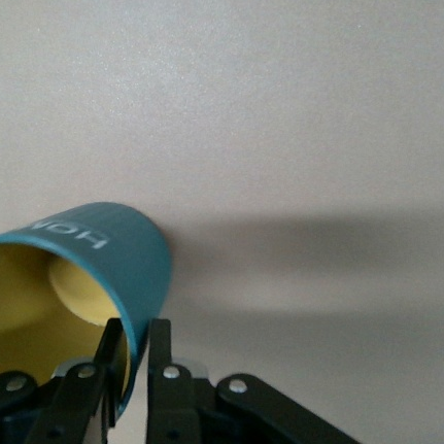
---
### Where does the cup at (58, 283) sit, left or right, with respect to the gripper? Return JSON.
{"value": "left"}

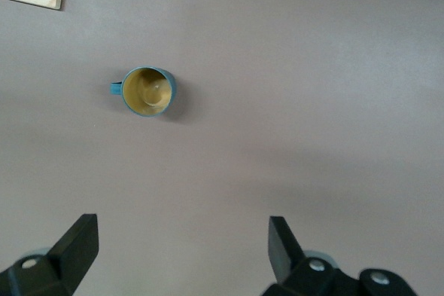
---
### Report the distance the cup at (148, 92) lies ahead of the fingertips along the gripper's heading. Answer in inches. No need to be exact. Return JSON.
{"value_in": 16}

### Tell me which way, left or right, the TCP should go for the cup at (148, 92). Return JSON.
{"value": "left"}

